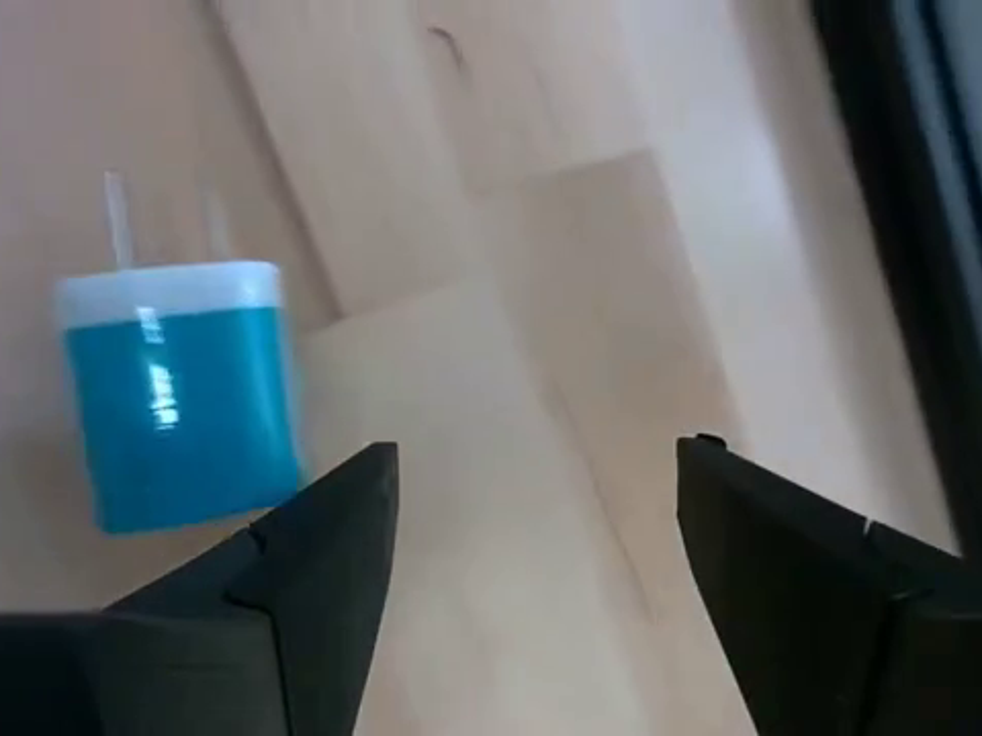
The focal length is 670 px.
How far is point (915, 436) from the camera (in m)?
0.17
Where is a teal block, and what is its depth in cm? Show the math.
Location: (174, 418)
Edge pixels: (162, 269), (212, 517)
Apparent size = sqrt((212 - 162)^2 + (517 - 269)^2) = 253 px
Actual size ≈ 3.5 cm
Depth = focal length * actual size / apparent size = 670 * 3.5 / 253 = 9.3 cm
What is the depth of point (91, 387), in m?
0.09
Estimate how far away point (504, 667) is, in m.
0.14
